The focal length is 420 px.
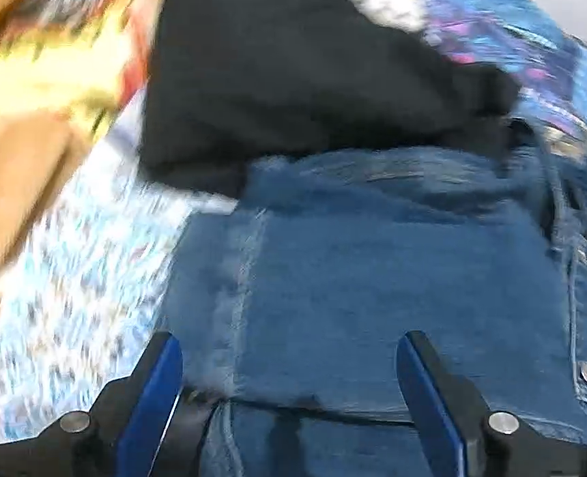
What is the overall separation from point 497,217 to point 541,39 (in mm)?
465

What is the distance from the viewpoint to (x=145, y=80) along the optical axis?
0.288 meters

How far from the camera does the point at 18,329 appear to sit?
18.6 centimetres

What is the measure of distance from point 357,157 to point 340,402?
0.148 meters

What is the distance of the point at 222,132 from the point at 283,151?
0.039 m

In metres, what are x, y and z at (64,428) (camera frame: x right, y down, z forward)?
(-0.045, 0.038, 0.068)

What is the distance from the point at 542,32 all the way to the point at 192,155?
2.019ft

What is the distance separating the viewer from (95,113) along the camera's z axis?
25.7 cm

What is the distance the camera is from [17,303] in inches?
7.40

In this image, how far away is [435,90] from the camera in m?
0.256

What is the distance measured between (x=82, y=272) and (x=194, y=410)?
3.79 inches

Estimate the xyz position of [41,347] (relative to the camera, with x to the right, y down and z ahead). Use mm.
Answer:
(-135, 59, 191)

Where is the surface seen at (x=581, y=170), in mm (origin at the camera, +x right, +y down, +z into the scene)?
(228, -53, 274)

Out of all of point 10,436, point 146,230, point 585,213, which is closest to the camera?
point 10,436

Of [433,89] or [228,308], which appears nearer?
[228,308]

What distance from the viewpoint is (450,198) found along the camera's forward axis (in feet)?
0.861

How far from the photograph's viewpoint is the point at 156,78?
0.849 ft

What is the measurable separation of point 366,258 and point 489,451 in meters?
0.175

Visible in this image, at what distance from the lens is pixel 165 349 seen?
102mm

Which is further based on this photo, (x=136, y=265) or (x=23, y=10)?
(x=23, y=10)

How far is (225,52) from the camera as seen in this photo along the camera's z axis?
0.813ft

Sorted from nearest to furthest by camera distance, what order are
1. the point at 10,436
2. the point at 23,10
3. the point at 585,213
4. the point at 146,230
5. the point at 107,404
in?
the point at 107,404
the point at 10,436
the point at 146,230
the point at 585,213
the point at 23,10

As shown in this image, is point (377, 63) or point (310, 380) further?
point (377, 63)
